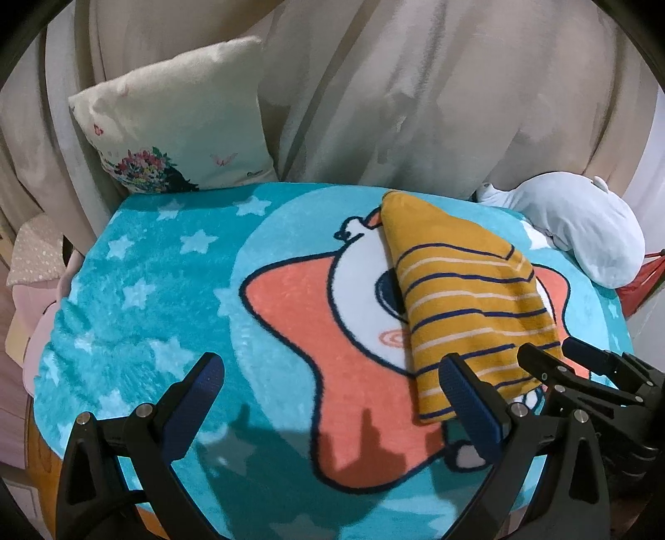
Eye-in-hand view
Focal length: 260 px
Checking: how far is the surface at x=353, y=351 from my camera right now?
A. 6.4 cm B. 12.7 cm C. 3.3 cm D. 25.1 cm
D
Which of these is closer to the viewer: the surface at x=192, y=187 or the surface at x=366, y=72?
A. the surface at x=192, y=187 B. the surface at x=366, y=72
B
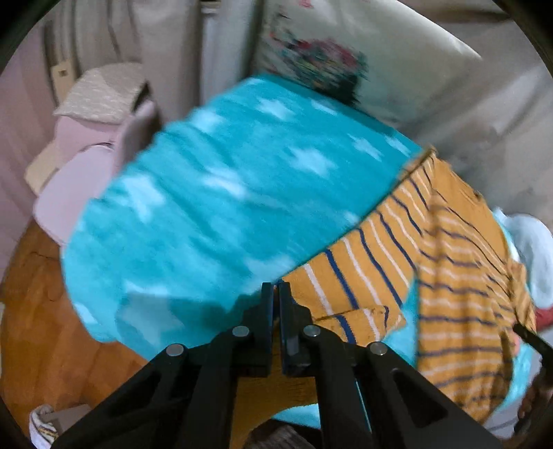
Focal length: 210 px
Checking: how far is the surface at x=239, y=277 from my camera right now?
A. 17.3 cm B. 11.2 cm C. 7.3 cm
A
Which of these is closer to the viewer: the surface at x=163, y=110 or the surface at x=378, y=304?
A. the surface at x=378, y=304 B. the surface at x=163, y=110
A
